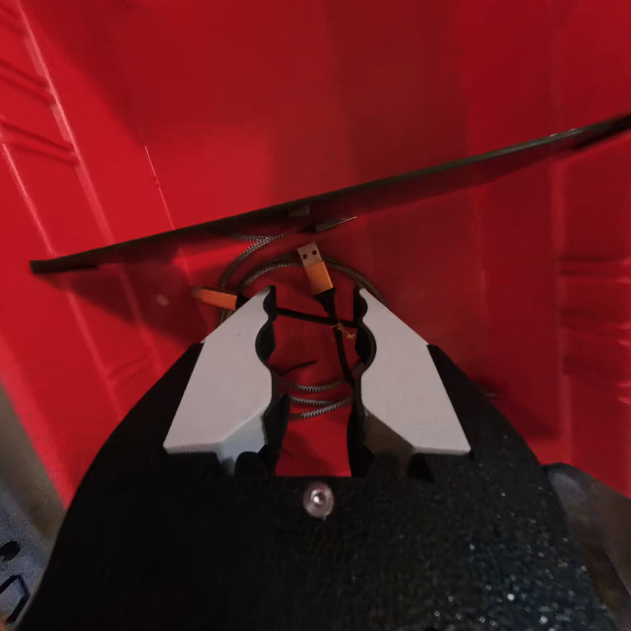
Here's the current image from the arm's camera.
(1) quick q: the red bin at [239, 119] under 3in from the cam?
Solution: no
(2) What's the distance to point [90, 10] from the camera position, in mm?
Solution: 133mm
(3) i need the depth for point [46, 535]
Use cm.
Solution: 23.9cm
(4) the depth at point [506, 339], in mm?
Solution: 158mm
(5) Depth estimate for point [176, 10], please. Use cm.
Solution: 14.0cm
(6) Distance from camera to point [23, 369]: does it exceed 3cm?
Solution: yes
